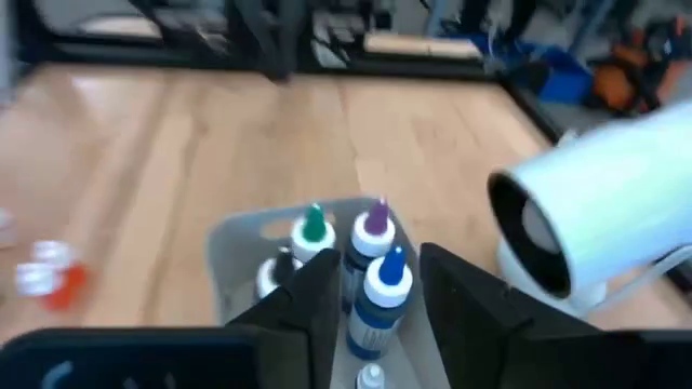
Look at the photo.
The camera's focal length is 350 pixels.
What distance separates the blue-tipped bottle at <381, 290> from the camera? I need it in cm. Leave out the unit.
19.9
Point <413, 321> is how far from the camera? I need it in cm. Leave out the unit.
24.7
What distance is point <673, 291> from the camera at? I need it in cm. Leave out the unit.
34.6
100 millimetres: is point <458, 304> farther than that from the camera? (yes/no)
no
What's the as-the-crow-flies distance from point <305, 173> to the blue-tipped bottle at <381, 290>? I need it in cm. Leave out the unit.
22.6
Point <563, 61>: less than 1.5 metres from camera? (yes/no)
no
